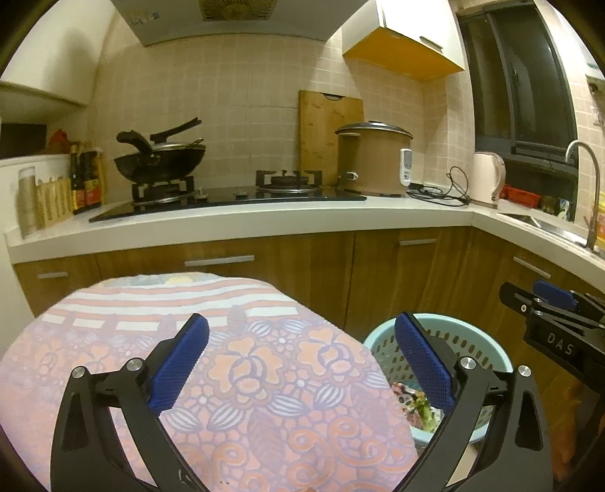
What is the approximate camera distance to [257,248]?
0.460 m

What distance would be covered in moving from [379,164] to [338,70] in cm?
63.4

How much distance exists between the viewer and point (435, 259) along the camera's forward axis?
62.4 cm

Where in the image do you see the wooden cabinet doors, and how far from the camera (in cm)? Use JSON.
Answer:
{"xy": [411, 276], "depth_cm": 61.7}

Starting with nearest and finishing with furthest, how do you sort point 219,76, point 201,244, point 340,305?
point 201,244 < point 340,305 < point 219,76

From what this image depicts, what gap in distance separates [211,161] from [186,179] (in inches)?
10.98

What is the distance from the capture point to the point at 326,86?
34.49 inches

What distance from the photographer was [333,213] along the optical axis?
0.470 m

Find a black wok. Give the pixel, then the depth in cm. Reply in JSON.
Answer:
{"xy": [161, 162], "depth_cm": 50.1}

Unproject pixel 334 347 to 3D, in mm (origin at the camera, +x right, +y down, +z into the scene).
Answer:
(38, 114, 256)

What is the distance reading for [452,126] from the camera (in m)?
0.907

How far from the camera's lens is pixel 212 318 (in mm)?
289

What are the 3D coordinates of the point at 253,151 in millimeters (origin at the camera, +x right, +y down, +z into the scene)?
(-207, -420, 909)

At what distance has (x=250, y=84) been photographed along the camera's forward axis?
793 millimetres

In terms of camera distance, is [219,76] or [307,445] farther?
[219,76]

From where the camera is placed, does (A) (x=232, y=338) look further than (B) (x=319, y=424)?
Yes

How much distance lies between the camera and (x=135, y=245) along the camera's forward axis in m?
0.373

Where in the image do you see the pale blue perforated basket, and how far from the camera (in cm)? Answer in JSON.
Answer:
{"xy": [487, 352], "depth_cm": 28.3}

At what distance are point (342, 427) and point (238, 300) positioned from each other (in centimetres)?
22.6

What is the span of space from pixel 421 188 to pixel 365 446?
40.06 inches

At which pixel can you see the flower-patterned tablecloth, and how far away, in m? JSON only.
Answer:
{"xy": [264, 378], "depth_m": 0.205}
